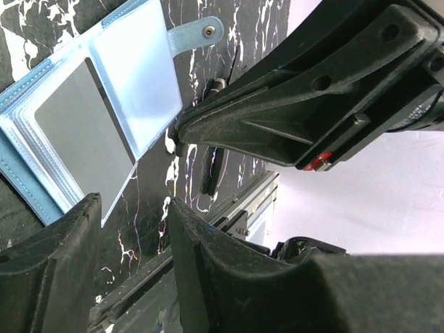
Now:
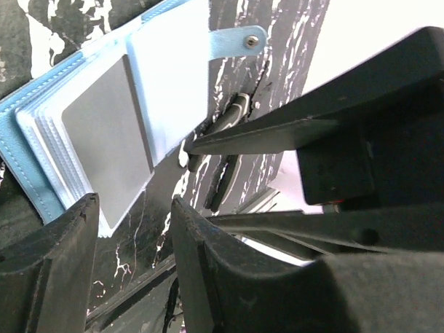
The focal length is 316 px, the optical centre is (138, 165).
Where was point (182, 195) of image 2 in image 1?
[175, 181]
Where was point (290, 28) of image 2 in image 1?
[256, 13]
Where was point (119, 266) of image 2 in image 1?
[124, 252]
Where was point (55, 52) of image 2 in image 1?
[31, 56]
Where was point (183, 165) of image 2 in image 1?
[170, 151]
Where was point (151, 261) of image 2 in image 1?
[156, 247]
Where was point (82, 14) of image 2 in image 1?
[50, 21]
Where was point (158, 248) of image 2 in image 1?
[160, 234]
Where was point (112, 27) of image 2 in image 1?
[79, 30]
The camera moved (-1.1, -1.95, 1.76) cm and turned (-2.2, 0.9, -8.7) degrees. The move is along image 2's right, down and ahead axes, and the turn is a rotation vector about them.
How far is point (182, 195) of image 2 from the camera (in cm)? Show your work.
In image 1: (175, 181)
Lens distortion: small
Without the rotation = (175, 181) rotated by (2.2, -0.9, 8.7) degrees = (168, 174)
Parallax in y = 174 - 195 = -21 px
Pixels from centre = 174 - 165 = 9 px
Depth = (focal length × move down - pixels from centre × move ahead) / parallax = (316 × (-1.95) - 9 × 1.76) / (-21) = (-616.2 - 15.84) / (-21) = -632.04 / (-21) = 30.1 cm
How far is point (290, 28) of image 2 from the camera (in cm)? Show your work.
In image 1: (256, 13)
Lens distortion: small
Without the rotation = (256, 13) rotated by (2.2, -0.9, 8.7) degrees = (275, 18)
Parallax in x = 275 - 290 = -15 px
Pixels from centre = 275 - 138 = 137 px
Depth = (focal length × move right - pixels from centre × move ahead) / parallax = (316 × (-1.1) - 137 × 1.76) / (-15) = (-347.6 - 241.12) / (-15) = -588.72 / (-15) = 39.2 cm
